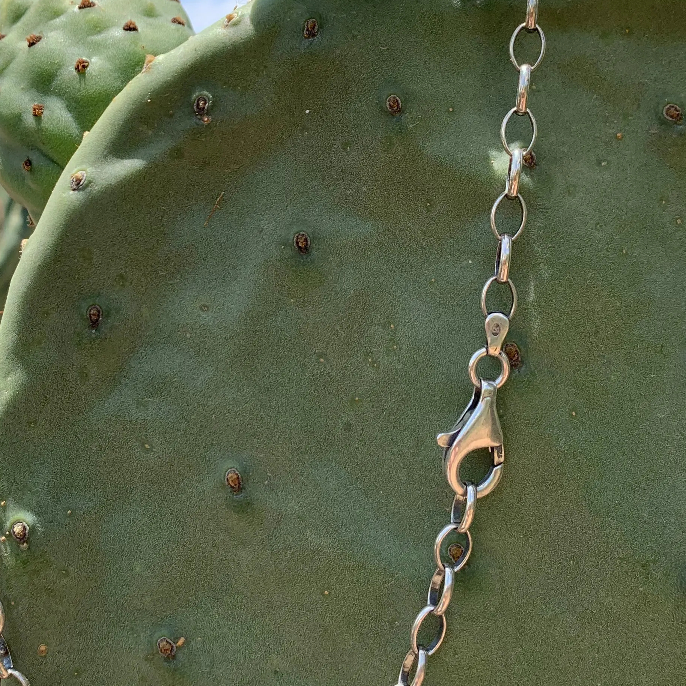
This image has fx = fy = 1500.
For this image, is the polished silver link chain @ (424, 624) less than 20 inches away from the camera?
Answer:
Yes
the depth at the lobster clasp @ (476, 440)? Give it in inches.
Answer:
About 8.3 inches from the camera.
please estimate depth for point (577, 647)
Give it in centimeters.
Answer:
It's about 21.3 centimeters away.
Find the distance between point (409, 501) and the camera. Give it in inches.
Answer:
Somewhere near 8.7 inches.
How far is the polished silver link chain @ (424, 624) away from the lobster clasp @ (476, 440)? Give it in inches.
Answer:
It's about 1.1 inches.
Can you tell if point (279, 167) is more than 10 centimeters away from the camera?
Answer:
Yes
